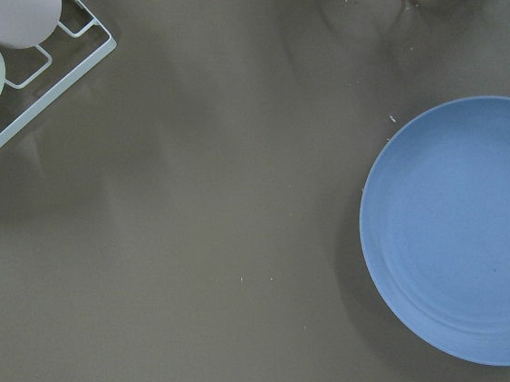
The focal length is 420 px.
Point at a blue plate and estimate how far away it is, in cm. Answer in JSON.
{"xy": [464, 234], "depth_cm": 37.4}
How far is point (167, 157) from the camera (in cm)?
39.6
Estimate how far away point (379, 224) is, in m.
0.373
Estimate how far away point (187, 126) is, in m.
0.399
